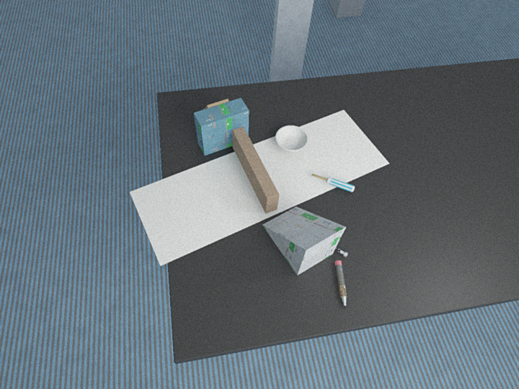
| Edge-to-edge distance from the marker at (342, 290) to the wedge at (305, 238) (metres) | 0.020 |
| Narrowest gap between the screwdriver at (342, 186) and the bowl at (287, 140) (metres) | 0.075 |
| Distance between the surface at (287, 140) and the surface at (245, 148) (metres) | 0.161 |
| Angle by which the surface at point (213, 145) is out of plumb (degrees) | 0 |
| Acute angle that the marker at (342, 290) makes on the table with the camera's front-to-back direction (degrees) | 6 |
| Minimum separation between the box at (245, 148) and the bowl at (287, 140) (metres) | 0.080 |
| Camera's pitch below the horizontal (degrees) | 58 |
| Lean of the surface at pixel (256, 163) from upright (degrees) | 90 |
